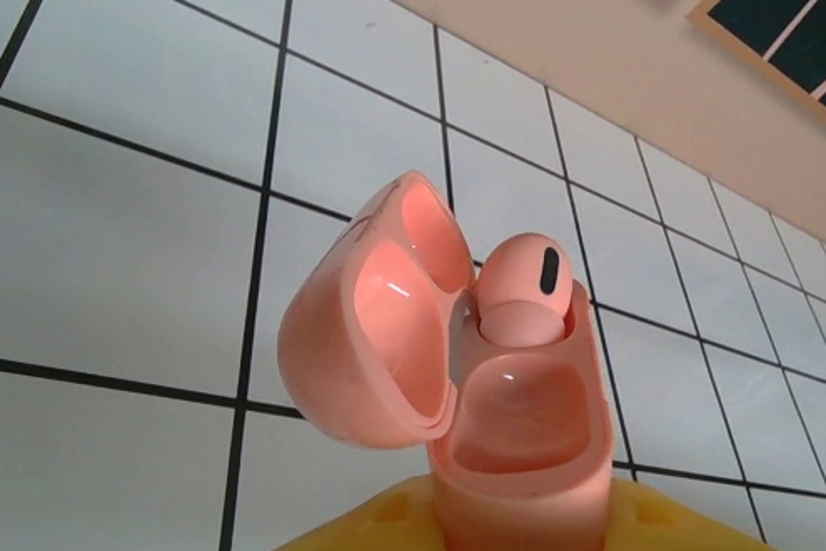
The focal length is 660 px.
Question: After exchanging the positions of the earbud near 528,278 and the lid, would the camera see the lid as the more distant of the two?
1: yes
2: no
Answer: 1

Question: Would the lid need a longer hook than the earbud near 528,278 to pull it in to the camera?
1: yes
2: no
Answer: 2

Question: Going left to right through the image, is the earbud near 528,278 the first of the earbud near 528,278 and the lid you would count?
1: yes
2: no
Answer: 2

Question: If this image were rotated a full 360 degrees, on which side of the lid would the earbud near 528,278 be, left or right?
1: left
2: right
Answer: 2

